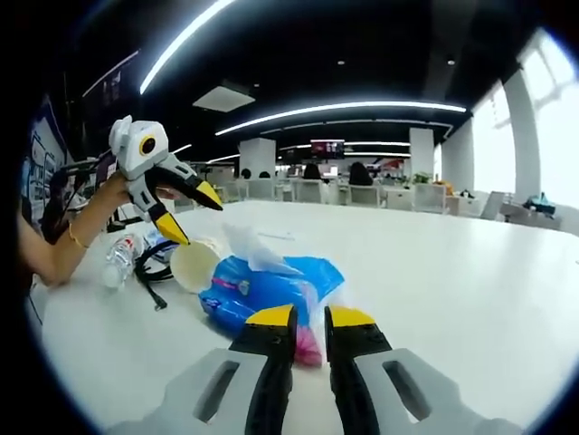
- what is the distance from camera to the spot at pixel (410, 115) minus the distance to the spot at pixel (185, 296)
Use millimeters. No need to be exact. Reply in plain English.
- 3420 mm, approximately.
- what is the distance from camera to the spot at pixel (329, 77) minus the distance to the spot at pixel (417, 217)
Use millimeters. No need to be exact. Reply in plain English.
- 1849 mm, approximately.
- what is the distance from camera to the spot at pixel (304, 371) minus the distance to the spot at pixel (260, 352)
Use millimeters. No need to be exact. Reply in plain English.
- 55 mm, approximately.
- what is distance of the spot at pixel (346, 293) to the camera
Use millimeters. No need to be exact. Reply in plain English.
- 234 mm.
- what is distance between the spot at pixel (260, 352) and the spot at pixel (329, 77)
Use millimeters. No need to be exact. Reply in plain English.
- Straight line: 3587 mm.
